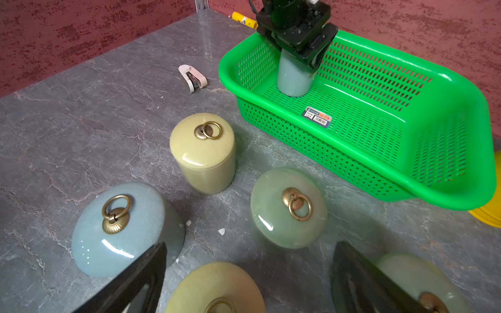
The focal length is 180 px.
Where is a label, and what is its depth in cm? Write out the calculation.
Position in the image: (312, 113)
Edges: (305, 110), (329, 123)
Size in pixels = √((329 - 305)² + (123 - 110)²) = 27 px
Real size ≈ 5.5 cm
Distance = focal length · real size / size in pixels = 180 · 5.5 / 27 = 36.7 cm
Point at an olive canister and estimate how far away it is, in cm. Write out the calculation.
Position in the image: (202, 136)
Edges: (172, 153), (234, 153)
Size in pixels = 234 - 172 = 62 px
Real size ≈ 7.4 cm
Distance = focal length · real size / size in pixels = 180 · 7.4 / 62 = 21.5 cm
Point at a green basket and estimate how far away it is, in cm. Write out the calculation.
Position in the image: (406, 140)
Edges: (339, 176), (387, 46)
Size in pixels = √((387 - 339)² + (176 - 46)²) = 139 px
Real size ≈ 25.2 cm
Distance = focal length · real size / size in pixels = 180 · 25.2 / 139 = 32.6 cm
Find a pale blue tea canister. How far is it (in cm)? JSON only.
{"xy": [129, 218], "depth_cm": 16.0}
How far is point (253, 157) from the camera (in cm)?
31.1
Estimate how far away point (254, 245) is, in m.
0.238
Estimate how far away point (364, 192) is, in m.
0.285
